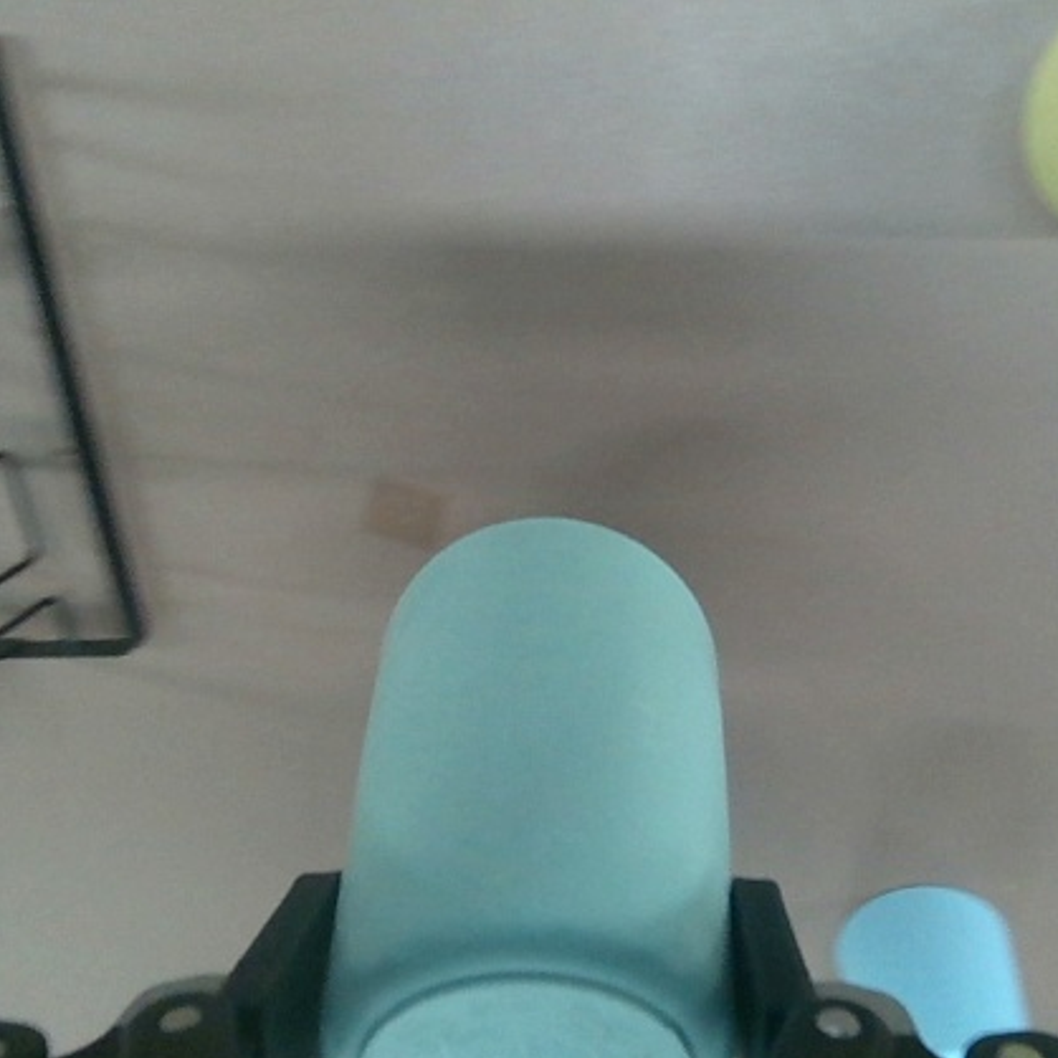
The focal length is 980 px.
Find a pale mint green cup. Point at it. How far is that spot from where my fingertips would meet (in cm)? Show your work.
Where the fingertips would meet: at (544, 925), depth ≈ 16.4 cm
Pale mint green cup: at (532, 993), depth ≈ 11.7 cm
Forward = object depth - fingertip depth = 11.7 - 16.4 = -4.7 cm
Right of the fingertips ≈ 0.2 cm
Down from the fingertips ≈ -0.9 cm
Total distance = √(forward² + right² + down²) = √((-4.7)² + 0.2² + (-0.9)²) = 4.8 cm
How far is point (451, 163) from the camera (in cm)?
32.3
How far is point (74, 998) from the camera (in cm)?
49.6
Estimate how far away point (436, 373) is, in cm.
35.2
